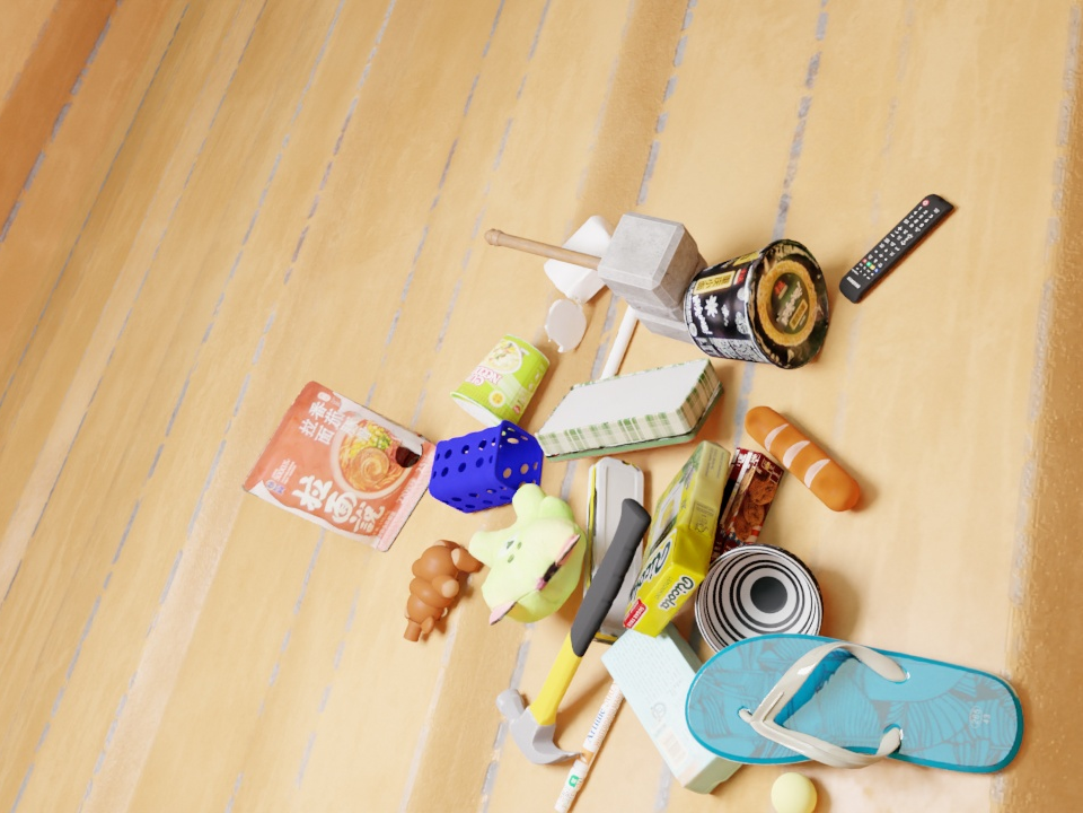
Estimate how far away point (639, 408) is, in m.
1.162
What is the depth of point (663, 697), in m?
0.996
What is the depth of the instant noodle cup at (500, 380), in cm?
134.1
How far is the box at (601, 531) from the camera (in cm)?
113.8
